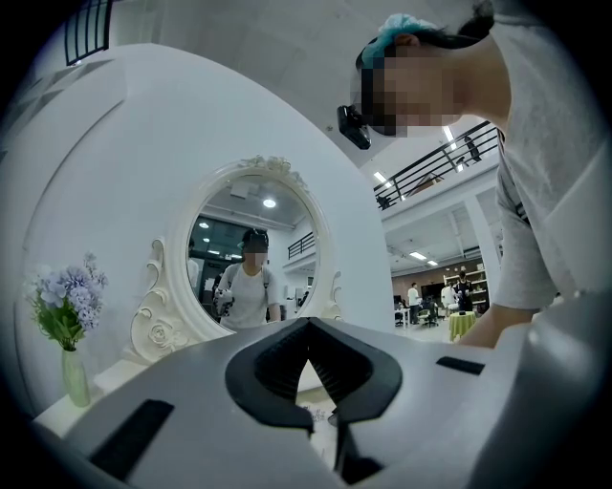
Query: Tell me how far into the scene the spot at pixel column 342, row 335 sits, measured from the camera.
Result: 7.6 centimetres
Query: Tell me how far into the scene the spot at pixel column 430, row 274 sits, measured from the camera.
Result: 550.6 centimetres
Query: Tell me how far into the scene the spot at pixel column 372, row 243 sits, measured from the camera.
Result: 87.7 centimetres
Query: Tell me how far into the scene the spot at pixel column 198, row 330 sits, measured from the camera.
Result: 26.6 centimetres
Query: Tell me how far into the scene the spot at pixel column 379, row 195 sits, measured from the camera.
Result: 341.1 centimetres
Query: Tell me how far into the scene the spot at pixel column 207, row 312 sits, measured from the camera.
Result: 30.4 centimetres
